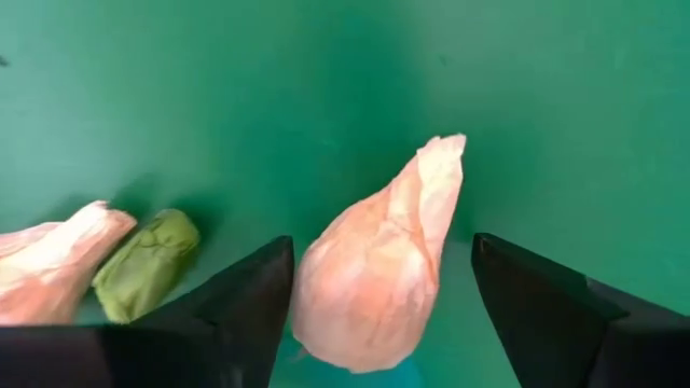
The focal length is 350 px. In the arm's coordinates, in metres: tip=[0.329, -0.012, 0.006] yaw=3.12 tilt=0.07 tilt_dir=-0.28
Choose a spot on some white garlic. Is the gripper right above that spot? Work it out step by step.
White garlic: pixel (377, 269)
Where the gripper would land: (378, 254)
Offset right in the picture ~ -0.001 m
Offset up in the picture ~ 0.007 m, ignoring height (the point only appears below the landing spot because of the viewpoint)
Picture right, in the arm's axes = (cos(yaw), sin(yaw)) = (cos(3.12), sin(3.12)) = (-1.000, 0.022)
Picture up, in the arm's axes = (-sin(yaw), cos(yaw)) = (-0.022, -1.000)
Move = offset right * picture right + offset up * picture up = -0.001 * (-1.000, 0.022) + 0.007 * (-0.022, -1.000) = (0.001, -0.007) m
Target = tip + move = (0.329, -0.012) + (0.001, -0.007) = (0.330, -0.019) m
Distance to move = sqrt(0.001**2 + (-0.007)**2) = 0.007 m
Lined up (within 0.02 m)? 0.007 < 0.02, so yes
